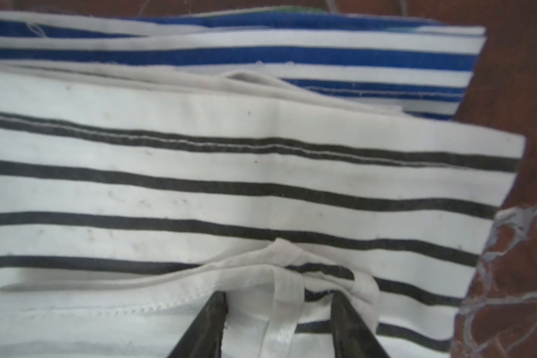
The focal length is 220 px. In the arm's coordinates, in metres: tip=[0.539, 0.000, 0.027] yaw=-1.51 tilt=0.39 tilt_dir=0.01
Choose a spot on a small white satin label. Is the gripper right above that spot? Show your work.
Small white satin label: at (276, 349)
Going straight down, the gripper lands at: (277, 300)
Offset right in the picture ≈ 0.000 m
Offset up in the picture ≈ -0.012 m
Picture right, in the arm's axes = (cos(yaw), sin(yaw)) = (cos(-1.51), sin(-1.51)) = (0.061, -0.998)
Picture up, in the arm's axes = (-sin(yaw), cos(yaw)) = (0.998, 0.061)
Move = offset right × picture right + offset up × picture up = 0.000 × (0.061, -0.998) + (-0.012) × (0.998, 0.061) = (-0.012, -0.001) m
New position = tip + move = (0.539, 0.000) + (-0.012, -0.001) = (0.527, -0.001) m
Distance to move = √((-0.012)² + (-0.001)²) = 0.012 m
Lined up (within 0.02 m)? 0.012 < 0.02, so yes
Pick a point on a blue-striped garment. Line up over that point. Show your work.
Blue-striped garment: at (274, 56)
Going straight down, the gripper lands at: (277, 300)
Offset right in the picture ≈ -0.001 m
Offset up in the picture ≈ 0.089 m
Picture right, in the arm's axes = (cos(yaw), sin(yaw)) = (cos(-1.51), sin(-1.51)) = (0.061, -0.998)
Picture up, in the arm's axes = (-sin(yaw), cos(yaw)) = (0.998, 0.061)
Move = offset right × picture right + offset up × picture up = -0.001 × (0.061, -0.998) + 0.089 × (0.998, 0.061) = (0.089, 0.006) m
New position = tip + move = (0.539, 0.000) + (0.089, 0.006) = (0.628, 0.006) m
Distance to move = √(0.089² + 0.006²) = 0.089 m
Lined up before the move (within 0.02 m)? 0.089 ≥ 0.02, so no
